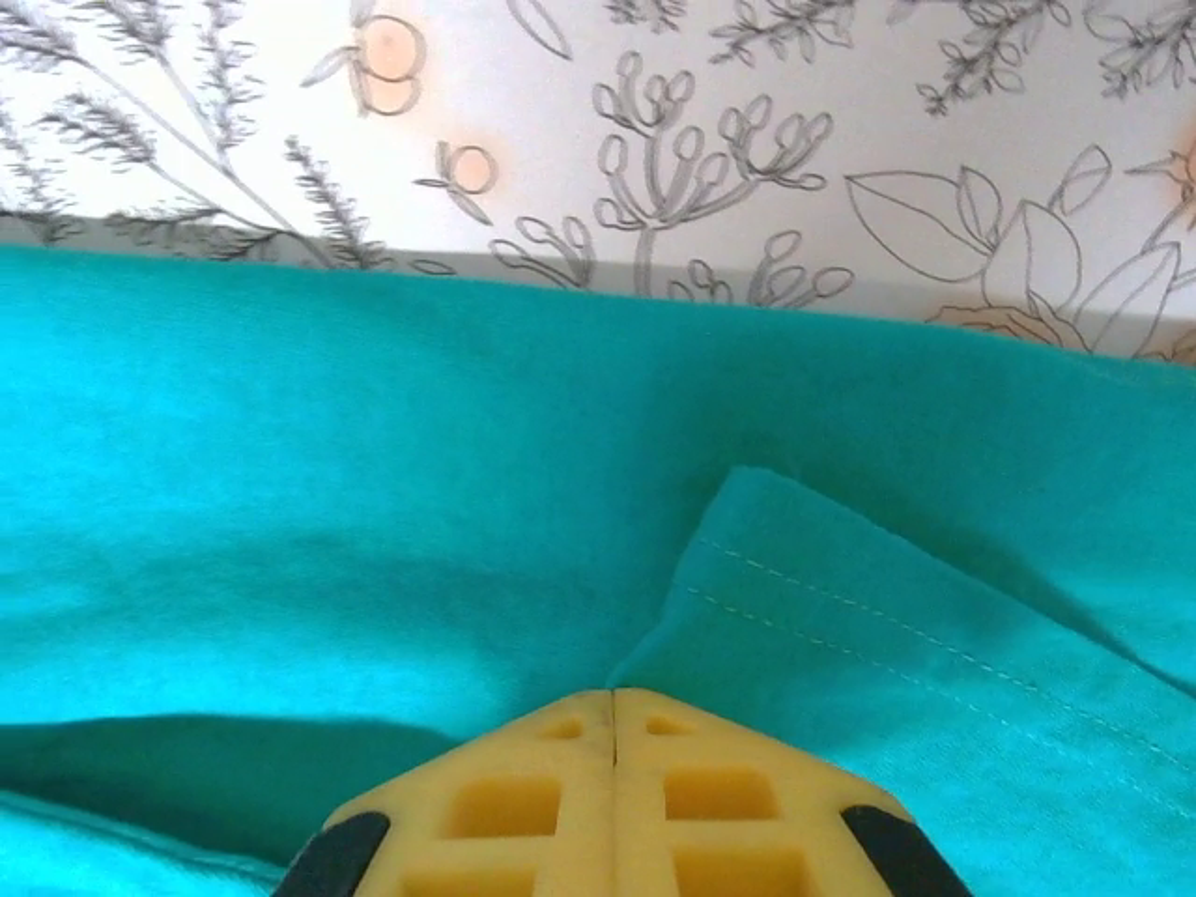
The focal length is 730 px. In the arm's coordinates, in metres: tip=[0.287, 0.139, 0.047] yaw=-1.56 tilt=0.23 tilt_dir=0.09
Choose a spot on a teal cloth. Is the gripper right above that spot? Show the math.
Teal cloth: pixel (329, 522)
Spot straight below the gripper: (612, 654)
Offset right in the image ≈ -0.043 m
Offset up in the image ≈ 0.021 m
Image right, in the arm's axes = (cos(yaw), sin(yaw)) = (cos(-1.56), sin(-1.56)) = (0.011, -1.000)
Image up, in the arm's axes = (-sin(yaw), cos(yaw)) = (1.000, 0.011)
Move = offset right × image right + offset up × image up = -0.043 × (0.011, -1.000) + 0.021 × (1.000, 0.011) = (0.021, 0.043) m
Goal = tip + move = (0.287, 0.139) + (0.021, 0.043) = (0.308, 0.182) m
Length of the move = √(0.021² + 0.043²) = 0.048 m
Lined up (within 0.02 m)? 0.048 ≥ 0.02, so no
